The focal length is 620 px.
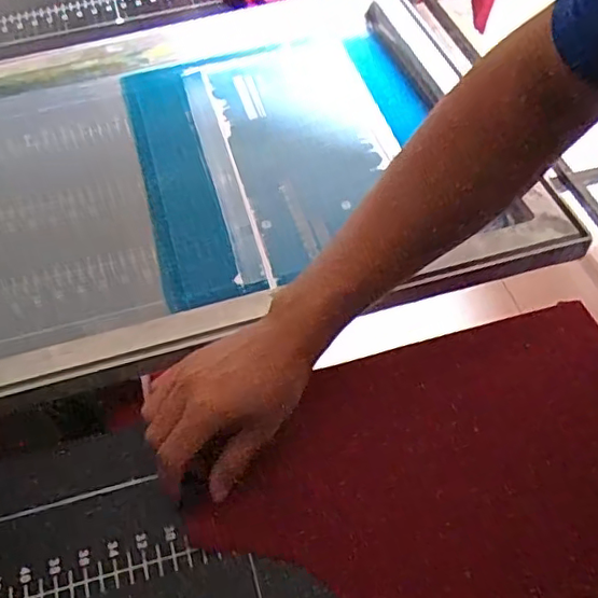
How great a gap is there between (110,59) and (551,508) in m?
0.678

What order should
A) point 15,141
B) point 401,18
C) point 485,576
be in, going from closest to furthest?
1. point 485,576
2. point 15,141
3. point 401,18

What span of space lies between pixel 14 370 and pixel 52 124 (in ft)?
1.140

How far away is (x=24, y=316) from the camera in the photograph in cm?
54.2

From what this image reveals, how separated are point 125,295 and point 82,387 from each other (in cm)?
11.0

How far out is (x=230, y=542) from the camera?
415 millimetres

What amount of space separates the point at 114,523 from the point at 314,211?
0.338 m

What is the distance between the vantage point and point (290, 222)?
59.9 centimetres

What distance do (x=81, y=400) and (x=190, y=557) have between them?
151mm

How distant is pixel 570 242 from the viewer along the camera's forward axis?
53.7cm

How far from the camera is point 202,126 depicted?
2.322 ft

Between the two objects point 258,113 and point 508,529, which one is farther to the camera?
point 258,113

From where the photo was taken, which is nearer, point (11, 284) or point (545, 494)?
point (545, 494)

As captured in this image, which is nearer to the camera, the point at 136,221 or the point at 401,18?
the point at 136,221

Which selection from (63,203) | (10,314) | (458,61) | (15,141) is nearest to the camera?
(10,314)

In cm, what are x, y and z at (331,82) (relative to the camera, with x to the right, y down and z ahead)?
(3.9, -27.0, 78.8)

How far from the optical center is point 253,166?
64.5cm

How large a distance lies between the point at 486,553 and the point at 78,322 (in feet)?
1.228

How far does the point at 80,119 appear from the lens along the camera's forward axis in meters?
0.719

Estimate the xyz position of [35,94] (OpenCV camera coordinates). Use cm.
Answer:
(-31.4, -24.1, 73.2)

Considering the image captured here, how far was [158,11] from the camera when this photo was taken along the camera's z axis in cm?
86.1

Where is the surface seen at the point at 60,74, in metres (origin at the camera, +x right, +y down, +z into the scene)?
(-0.286, -0.267, 0.741)

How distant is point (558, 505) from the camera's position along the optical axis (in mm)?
425
